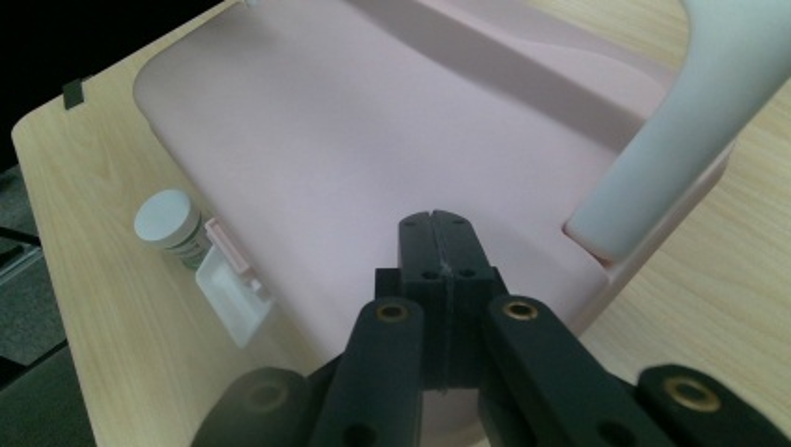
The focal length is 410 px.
Question: Does the width of the white cap at (x=168, y=216) exceed 5.6 cm?
Answer: no

Question: Compute the depth of the white cap at (x=168, y=216) in camera coordinates. (Unit: cm)
Answer: I'd say 26.8 cm.

